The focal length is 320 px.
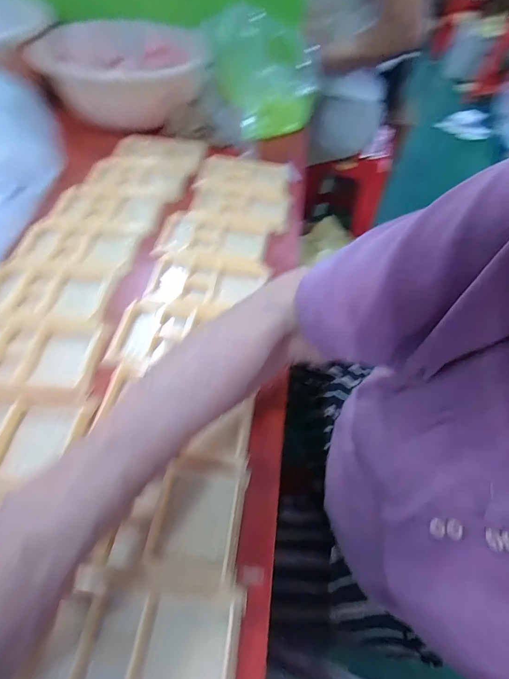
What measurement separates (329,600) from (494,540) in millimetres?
228

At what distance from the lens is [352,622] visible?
356mm

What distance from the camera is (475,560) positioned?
0.717 feet

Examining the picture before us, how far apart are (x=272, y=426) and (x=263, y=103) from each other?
0.61 meters

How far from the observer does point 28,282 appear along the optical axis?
0.37 m

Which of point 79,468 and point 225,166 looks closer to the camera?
point 79,468

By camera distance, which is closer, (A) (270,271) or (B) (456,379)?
(B) (456,379)

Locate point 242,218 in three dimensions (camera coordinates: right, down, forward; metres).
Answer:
(-0.016, -0.167, 0.456)

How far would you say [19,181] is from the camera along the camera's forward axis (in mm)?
435

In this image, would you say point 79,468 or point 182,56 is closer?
point 79,468

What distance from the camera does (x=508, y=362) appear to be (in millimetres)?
174

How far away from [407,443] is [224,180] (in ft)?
1.47

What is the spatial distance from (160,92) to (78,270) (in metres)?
0.35

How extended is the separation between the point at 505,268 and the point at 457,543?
20.7 centimetres

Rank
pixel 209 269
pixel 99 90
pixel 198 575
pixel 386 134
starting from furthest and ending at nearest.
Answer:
pixel 386 134, pixel 99 90, pixel 209 269, pixel 198 575

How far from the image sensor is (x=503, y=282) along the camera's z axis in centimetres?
14.8

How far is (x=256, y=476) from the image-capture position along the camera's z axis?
0.872 feet

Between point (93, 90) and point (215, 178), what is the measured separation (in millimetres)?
247

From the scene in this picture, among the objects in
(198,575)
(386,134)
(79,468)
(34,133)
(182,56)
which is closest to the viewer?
(79,468)

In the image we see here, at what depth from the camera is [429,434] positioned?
0.741 feet

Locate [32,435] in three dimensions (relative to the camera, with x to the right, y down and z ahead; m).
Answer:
(-0.188, 0.082, 0.276)

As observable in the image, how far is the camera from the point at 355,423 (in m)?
0.34

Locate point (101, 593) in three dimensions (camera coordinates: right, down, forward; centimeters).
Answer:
(-10.3, 17.1, 21.6)
